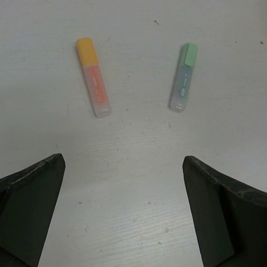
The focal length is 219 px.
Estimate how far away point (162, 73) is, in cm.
34.8
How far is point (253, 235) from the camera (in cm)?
6.4
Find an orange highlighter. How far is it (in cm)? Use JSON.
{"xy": [93, 78], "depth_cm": 30.8}
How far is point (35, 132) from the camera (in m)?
0.292
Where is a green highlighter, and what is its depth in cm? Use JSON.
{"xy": [183, 78], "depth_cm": 34.0}
